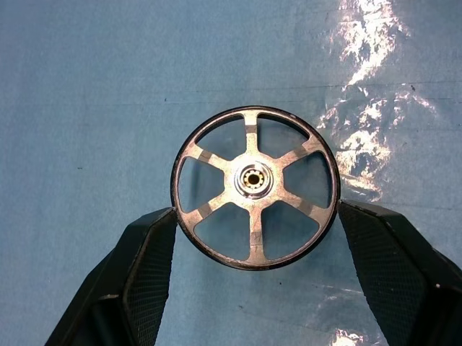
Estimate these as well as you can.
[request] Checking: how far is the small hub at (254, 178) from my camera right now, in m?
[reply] About 0.131 metres.
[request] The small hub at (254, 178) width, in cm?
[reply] About 1.7 centimetres.
